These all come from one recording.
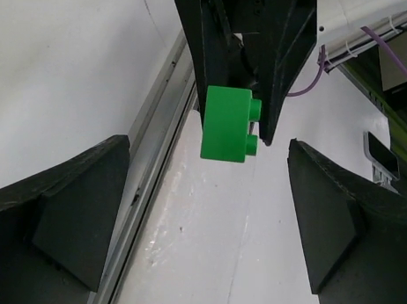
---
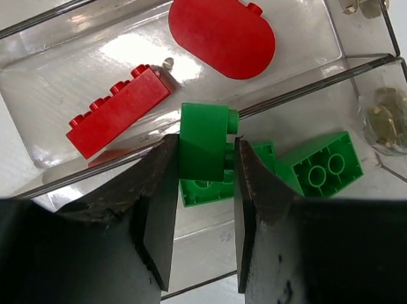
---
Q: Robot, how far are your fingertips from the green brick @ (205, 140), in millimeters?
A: 8 millimeters.
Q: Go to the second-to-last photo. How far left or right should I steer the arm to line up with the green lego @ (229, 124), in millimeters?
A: Right 10 millimeters.
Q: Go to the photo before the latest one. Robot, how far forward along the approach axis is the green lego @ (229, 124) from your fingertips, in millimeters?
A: 8 millimeters.
